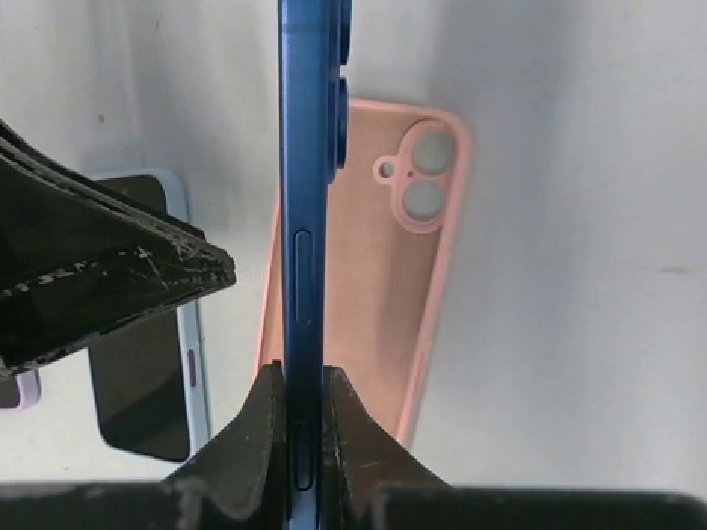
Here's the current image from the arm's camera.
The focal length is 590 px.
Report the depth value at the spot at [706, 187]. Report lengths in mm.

Estimated at 192 millimetres.

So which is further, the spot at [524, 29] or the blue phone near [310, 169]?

The spot at [524, 29] is further.

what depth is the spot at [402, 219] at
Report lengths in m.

Roughly 0.237 metres.

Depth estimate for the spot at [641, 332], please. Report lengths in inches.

About 8.1 inches.

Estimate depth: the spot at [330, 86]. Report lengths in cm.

It's 9.6 centimetres away.

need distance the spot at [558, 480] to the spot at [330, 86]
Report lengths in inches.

Close to 7.3 inches.

